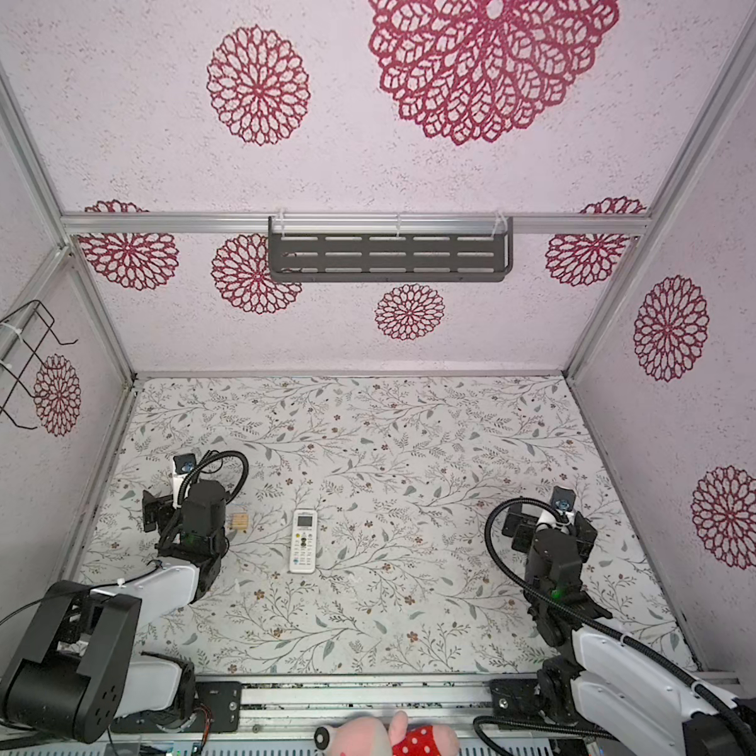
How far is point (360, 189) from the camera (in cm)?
91.6
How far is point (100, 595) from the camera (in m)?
0.485
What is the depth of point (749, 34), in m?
0.722
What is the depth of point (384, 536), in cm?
94.7
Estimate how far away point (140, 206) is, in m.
0.934
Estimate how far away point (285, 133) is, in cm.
83.4
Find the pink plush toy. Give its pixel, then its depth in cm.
(358, 735), 67.4 cm
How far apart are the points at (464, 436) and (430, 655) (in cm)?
49.5
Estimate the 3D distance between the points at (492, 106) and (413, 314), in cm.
45.3
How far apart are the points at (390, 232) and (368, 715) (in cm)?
89.4
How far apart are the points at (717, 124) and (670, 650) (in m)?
0.907
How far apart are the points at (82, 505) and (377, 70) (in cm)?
102.5
